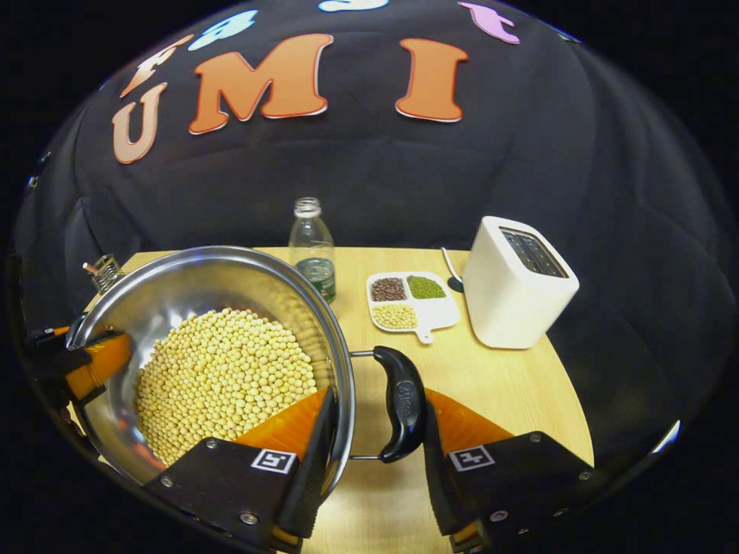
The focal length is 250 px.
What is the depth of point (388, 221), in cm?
67.2
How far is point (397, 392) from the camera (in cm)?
11.8
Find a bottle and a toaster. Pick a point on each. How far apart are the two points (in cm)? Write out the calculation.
Bottle: at (310, 239), depth ≈ 29.1 cm
Toaster: at (519, 278), depth ≈ 27.3 cm
Gap across the image ≈ 26.9 cm
Depth gap = 29.1 - 27.3 = 1.8 cm
Straight-line distance = √(gap across the image² + depth gap²) = √(26.9² + 1.8²) = 27.0 cm
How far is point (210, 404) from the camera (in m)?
0.15
